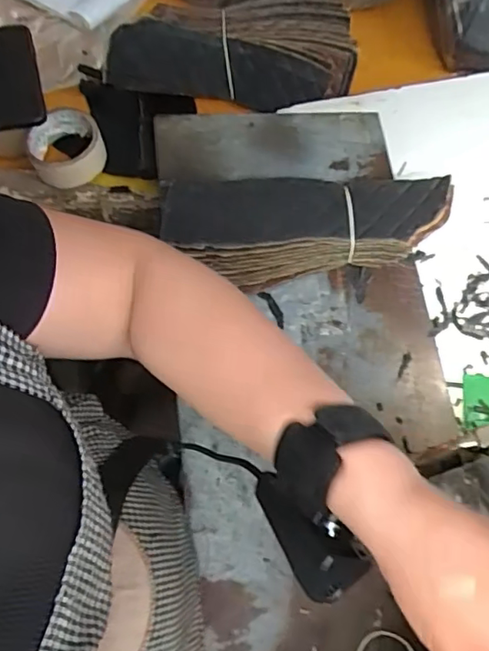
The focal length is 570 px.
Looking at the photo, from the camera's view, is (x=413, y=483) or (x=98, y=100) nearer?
(x=413, y=483)

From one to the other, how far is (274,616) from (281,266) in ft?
0.993

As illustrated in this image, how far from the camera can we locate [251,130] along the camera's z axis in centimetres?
64.5

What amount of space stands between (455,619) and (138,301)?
0.770 feet

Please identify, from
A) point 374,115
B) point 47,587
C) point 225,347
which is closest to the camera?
point 47,587

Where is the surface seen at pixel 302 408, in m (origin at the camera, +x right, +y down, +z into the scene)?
(0.028, 0.040, 0.273)

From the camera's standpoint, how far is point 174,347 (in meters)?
0.339

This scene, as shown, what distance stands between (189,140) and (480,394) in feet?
1.285

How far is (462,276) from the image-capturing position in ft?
1.905

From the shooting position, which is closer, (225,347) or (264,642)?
(225,347)

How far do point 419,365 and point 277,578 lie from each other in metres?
0.231

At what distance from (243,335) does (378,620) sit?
29.1 cm

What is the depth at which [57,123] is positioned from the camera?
2.282 feet

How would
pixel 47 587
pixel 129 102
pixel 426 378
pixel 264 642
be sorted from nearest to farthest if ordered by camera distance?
pixel 47 587
pixel 264 642
pixel 426 378
pixel 129 102

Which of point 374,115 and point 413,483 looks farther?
point 374,115

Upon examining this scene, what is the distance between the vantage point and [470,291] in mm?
574

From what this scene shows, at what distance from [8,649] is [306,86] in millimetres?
629

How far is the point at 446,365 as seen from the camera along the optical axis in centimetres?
54.5

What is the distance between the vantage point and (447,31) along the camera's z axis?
27.51 inches

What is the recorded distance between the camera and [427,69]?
2.467 ft

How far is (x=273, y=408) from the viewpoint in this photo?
284mm

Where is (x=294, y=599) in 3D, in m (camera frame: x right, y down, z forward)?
(0.040, 0.223, 0.466)

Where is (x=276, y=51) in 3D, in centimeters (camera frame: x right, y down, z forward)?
(3.7, -31.5, 65.8)
